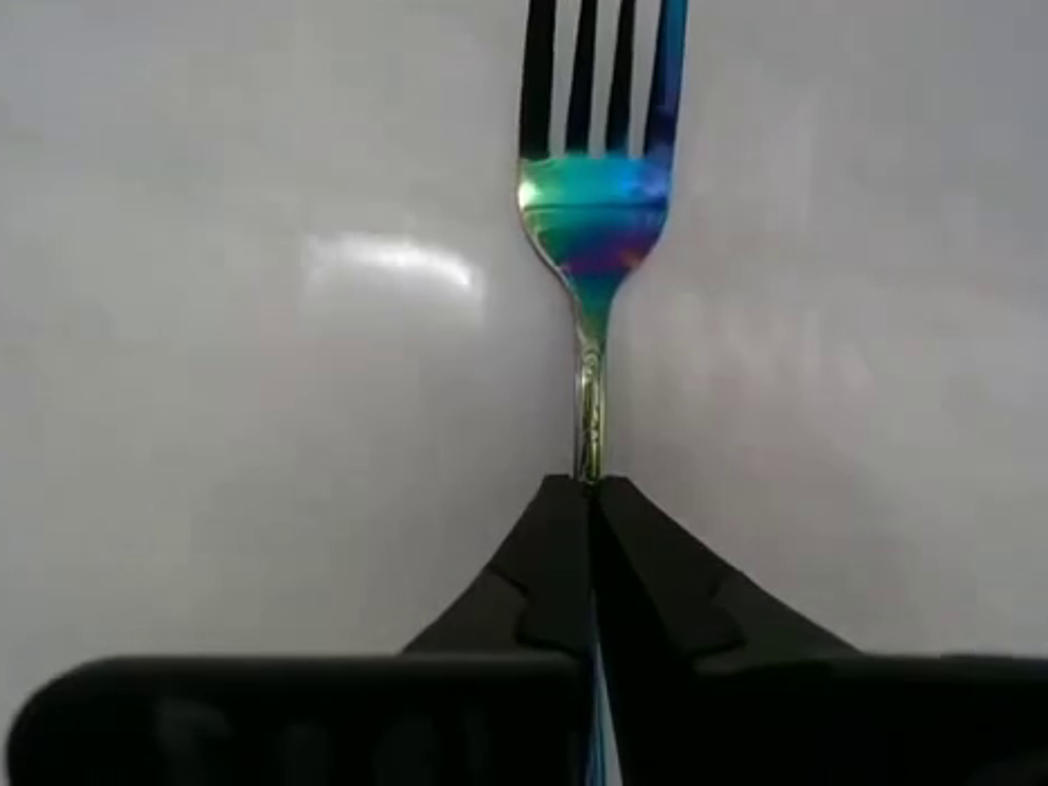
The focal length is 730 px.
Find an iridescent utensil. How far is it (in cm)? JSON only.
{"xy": [592, 195], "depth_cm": 11.0}
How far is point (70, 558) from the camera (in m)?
0.11
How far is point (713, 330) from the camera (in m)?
0.11
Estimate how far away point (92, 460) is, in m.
0.11
